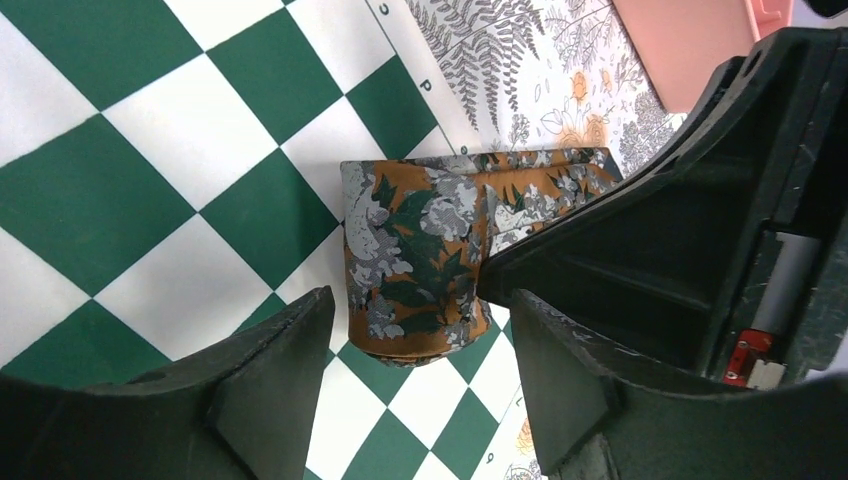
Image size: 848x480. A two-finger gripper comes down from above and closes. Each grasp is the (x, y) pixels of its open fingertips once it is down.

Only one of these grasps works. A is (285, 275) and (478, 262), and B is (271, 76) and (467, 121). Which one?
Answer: A

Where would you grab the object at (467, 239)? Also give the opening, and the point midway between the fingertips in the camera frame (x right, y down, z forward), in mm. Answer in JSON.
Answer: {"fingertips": [[384, 149], [391, 377]], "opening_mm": 84, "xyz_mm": [-14, 7, 159]}

